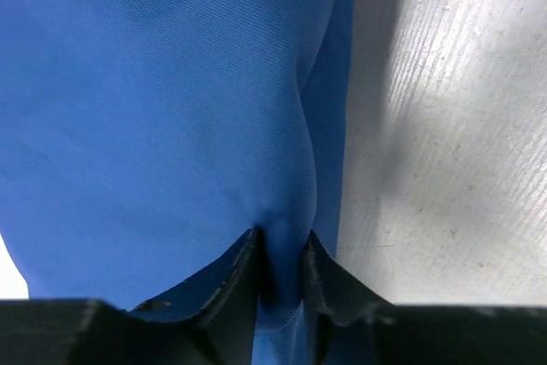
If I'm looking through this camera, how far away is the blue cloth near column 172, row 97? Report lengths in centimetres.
roughly 14.4 cm
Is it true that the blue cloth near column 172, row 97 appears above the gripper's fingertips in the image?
yes
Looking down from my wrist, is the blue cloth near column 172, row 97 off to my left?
yes
